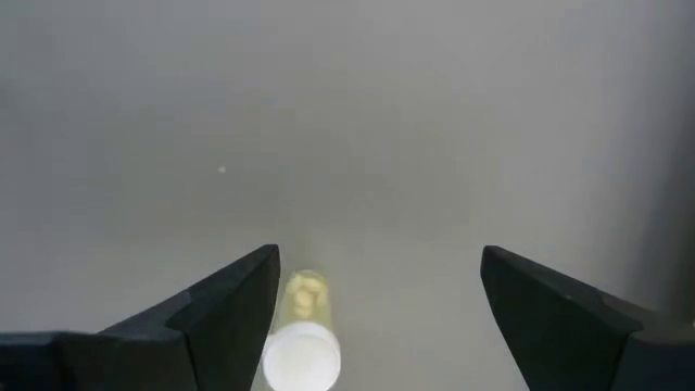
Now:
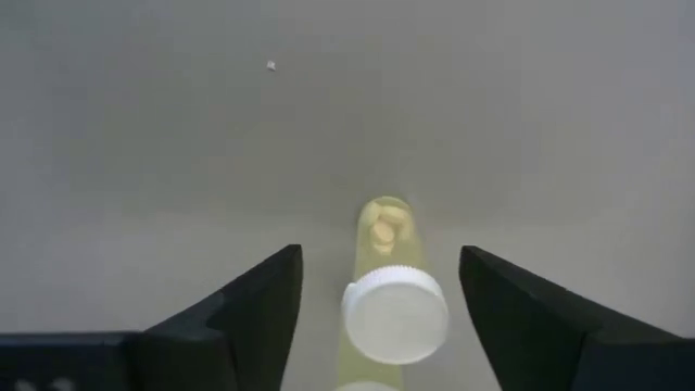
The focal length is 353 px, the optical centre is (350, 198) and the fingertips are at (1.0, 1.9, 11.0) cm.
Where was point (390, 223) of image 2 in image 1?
[310, 291]
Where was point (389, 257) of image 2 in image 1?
[307, 319]
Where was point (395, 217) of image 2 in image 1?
[314, 287]
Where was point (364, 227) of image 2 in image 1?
[289, 294]
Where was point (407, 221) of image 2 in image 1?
[323, 290]
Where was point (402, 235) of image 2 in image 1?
[318, 300]
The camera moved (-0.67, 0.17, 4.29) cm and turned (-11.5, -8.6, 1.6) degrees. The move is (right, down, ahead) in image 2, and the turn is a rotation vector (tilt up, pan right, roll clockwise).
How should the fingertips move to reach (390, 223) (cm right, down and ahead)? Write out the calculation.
Same point in image 1: (310, 291)
Lens distortion: small
Corrected for the turn = (310, 291) rotated by (11.5, 8.6, -1.6) degrees = (365, 218)
Shift in x = 365 - 390 = -25 px
Pixels from centre = 365 - 350 = 15 px
Depth = (focal length * move right - pixels from centre * move ahead) / shift = (353 * (-0.67) - 15 * 4.29) / (-25) = (-236.51 - 64.35) / (-25) = -300.86 / (-25) = 12.0 cm
Right of the camera = (x - centre x) * depth / focal length = (390 - 350) * 12.0 / 353 = 1.4 cm
Down from the camera = (y - centre y) * depth / focal length = (223 - 198) * 12.0 / 353 = 0.8 cm
Offset = (right, down, depth) - fingertips = (1.4, 0.8, 12.0) - (1.0, 1.9, 11.0) = (0.4, -1.1, 1.0) cm
If I closed now, would that point be between the fingertips? maybe
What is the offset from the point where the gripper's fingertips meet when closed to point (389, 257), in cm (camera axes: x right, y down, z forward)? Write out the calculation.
Same point in image 1: (307, 319)
Lens distortion: small
Corrected for the turn = (307, 319) rotated by (11.5, 8.6, -1.6) degrees = (363, 244)
Shift in x = 363 - 389 = -26 px
Pixels from centre = 363 - 350 = 13 px
Depth = (focal length * move right - pixels from centre * move ahead) / shift = (353 * (-0.67) - 13 * 4.29) / (-26) = (-236.51 - 55.77) / (-26) = -292.28 / (-26) = 11.2 cm
Right of the camera = (x - centre x) * depth / focal length = (389 - 350) * 11.2 / 353 = 1.2 cm
Down from the camera = (y - centre y) * depth / focal length = (257 - 198) * 11.2 / 353 = 1.9 cm
Offset = (right, down, depth) - fingertips = (1.2, 1.9, 11.2) - (1.0, 1.9, 11.0) = (0.2, 0.0, 0.2) cm
If I closed now, would that point be between the fingertips? yes
